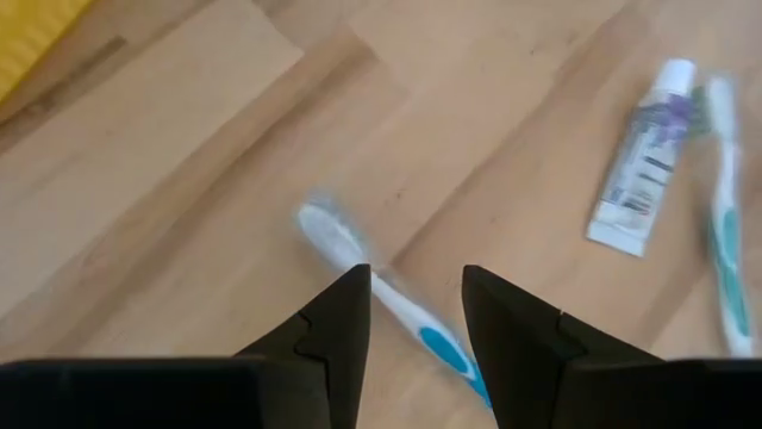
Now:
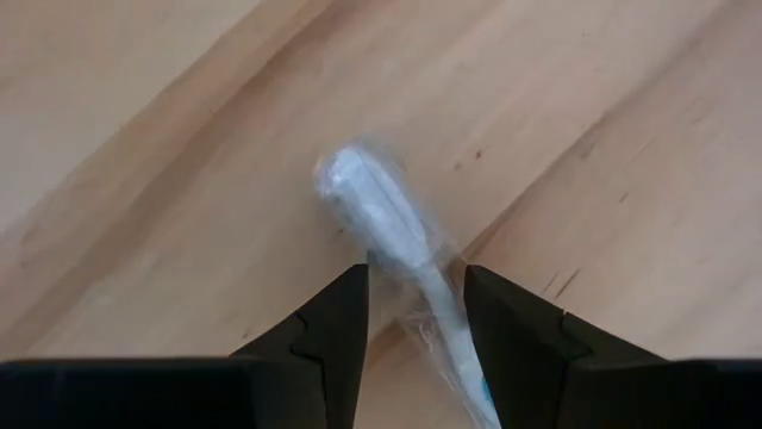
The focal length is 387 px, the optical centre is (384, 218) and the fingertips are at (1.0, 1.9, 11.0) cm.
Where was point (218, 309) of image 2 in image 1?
[221, 313]
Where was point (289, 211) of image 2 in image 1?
[272, 242]
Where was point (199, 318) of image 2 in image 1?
[207, 321]
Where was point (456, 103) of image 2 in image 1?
[382, 162]
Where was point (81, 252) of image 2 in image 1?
[123, 273]
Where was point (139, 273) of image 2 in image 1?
[164, 288]
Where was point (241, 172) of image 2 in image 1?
[238, 215]
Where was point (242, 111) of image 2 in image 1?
[239, 172]
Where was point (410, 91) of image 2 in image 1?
[352, 155]
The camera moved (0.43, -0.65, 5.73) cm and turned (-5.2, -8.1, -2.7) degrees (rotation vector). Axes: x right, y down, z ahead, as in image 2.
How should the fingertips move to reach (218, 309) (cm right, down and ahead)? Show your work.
In image 1: (221, 313)
Lens distortion: small
Without the rotation = (221, 313) rotated by (5.2, 8.1, 2.7) degrees = (281, 267)
Disparity in x = 281 - 218 = 63 px
Pixels from centre = 281 - 384 = -103 px
Depth = (focal length * move right - pixels from centre * move ahead) / disparity = (387 * 0.43 - (-103) * 5.73) / 63 = (166.41 - (-590.19)) / 63 = 756.6 / 63 = 12.0 cm
Right of the camera = (x - centre x) * depth / focal length = (218 - 384) * 12.0 / 387 = -5.1 cm
Down from the camera = (y - centre y) * depth / focal length = (309 - 218) * 12.0 / 387 = 2.8 cm
From the fingertips = (right, down, depth) - fingertips = (-5.1, 2.8, 12.0) - (1.0, 1.9, 11.0) = (-6.1, 0.9, 1.0) cm
Would closing now pinch that exact spot? no
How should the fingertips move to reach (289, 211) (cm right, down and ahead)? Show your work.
In image 1: (272, 242)
Lens distortion: small
Without the rotation = (272, 242) rotated by (5.2, 8.1, 2.7) degrees = (329, 203)
Disparity in x = 329 - 289 = 40 px
Pixels from centre = 329 - 384 = -55 px
Depth = (focal length * move right - pixels from centre * move ahead) / disparity = (387 * 0.43 - (-55) * 5.73) / 40 = (166.41 - (-315.15)) / 40 = 481.56 / 40 = 12.0 cm
Right of the camera = (x - centre x) * depth / focal length = (289 - 384) * 12.0 / 387 = -2.9 cm
Down from the camera = (y - centre y) * depth / focal length = (211 - 218) * 12.0 / 387 = -0.2 cm
From the fingertips = (right, down, depth) - fingertips = (-2.9, -0.2, 12.0) - (1.0, 1.9, 11.0) = (-3.9, -2.1, 1.0) cm
Would closing now pinch that exact spot? no
